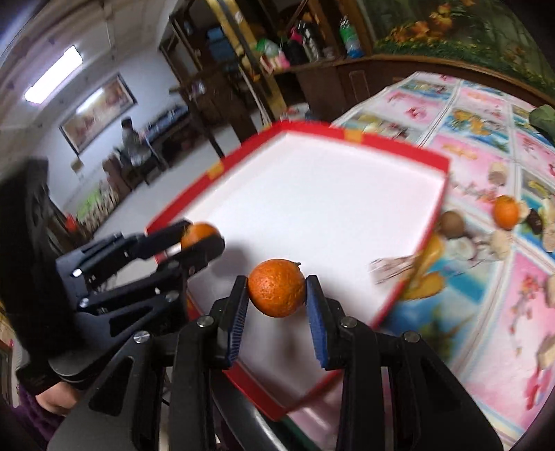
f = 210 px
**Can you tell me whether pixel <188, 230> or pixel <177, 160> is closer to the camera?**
Pixel <188, 230>

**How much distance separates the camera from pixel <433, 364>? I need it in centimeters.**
4.5 centimeters

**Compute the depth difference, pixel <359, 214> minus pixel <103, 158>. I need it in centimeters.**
-322.1 centimeters

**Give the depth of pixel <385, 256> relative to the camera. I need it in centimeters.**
14.8 centimeters

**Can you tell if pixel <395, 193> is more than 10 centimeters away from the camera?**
Yes

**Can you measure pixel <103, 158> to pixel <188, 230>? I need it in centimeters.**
518.1 centimeters

